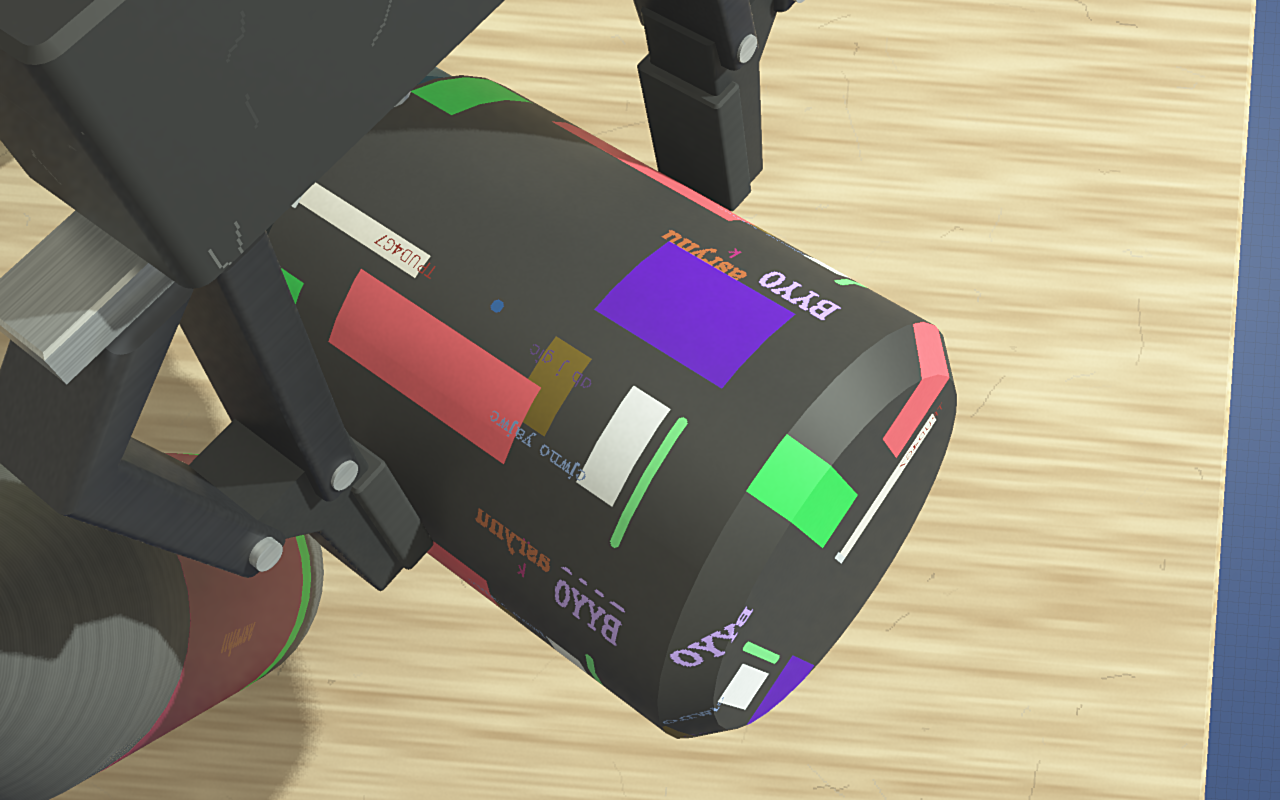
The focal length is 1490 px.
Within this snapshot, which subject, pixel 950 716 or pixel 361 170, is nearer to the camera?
pixel 361 170

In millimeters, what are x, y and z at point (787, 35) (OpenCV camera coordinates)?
(37, -93, 378)

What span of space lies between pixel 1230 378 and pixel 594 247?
0.705 ft

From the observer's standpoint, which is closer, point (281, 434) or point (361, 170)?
point (281, 434)

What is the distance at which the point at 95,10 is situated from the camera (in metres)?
0.130

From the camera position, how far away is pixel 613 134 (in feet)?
1.238

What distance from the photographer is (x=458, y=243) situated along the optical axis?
0.767 feet

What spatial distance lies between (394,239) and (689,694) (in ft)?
0.278

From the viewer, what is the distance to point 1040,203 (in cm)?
37.7

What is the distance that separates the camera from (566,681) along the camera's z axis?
0.372 meters

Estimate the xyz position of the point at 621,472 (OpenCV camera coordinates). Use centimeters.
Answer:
(-0.3, 1.0, 21.5)

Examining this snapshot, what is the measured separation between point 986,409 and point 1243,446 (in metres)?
0.918

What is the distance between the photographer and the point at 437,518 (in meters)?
0.239

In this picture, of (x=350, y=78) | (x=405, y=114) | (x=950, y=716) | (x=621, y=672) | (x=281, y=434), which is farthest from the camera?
(x=950, y=716)

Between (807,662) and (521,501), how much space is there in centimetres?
6.6

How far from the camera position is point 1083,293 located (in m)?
0.376

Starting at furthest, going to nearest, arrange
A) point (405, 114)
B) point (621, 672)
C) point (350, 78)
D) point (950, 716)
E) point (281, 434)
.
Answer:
point (950, 716) > point (405, 114) > point (621, 672) > point (281, 434) > point (350, 78)

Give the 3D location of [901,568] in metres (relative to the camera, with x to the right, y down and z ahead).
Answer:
(0.065, 0.042, 0.373)

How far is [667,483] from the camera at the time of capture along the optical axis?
21.2 centimetres

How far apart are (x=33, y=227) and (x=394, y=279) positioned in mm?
183

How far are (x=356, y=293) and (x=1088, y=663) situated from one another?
22.3 centimetres

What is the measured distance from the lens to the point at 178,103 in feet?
0.464

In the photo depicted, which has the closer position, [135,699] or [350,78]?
[350,78]
